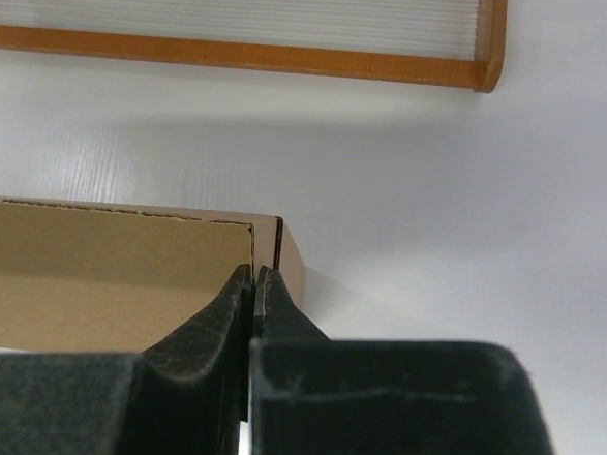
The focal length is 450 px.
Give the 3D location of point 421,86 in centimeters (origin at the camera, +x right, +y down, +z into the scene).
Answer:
(9.6, -11.6, 37.4)

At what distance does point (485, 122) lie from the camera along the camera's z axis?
36.7 cm

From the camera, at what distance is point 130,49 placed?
14.59 inches

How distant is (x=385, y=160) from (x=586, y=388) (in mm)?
218

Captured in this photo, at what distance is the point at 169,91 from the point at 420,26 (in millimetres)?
221

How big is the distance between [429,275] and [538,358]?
94 millimetres

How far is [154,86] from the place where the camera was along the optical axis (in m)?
0.385

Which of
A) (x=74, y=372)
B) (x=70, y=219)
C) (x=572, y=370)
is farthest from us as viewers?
(x=572, y=370)

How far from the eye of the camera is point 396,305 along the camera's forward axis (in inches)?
13.48

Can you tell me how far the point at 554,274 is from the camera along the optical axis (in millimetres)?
343

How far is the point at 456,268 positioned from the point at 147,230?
245 mm

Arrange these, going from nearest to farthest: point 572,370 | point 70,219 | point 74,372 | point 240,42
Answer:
point 74,372 → point 70,219 → point 572,370 → point 240,42

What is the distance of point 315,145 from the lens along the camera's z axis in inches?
14.52

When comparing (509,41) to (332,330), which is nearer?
(332,330)

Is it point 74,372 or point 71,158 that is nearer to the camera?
point 74,372

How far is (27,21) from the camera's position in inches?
15.60

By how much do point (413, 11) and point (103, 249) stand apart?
12.95 inches

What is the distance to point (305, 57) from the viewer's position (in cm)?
36.3

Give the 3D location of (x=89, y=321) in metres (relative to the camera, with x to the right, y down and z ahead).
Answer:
(-0.093, 0.040, 0.188)

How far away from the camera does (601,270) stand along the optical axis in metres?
0.342

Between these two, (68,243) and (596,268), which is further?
(596,268)

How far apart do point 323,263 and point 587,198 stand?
0.207m

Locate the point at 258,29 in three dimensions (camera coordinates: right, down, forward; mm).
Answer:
(-40, -172, 386)
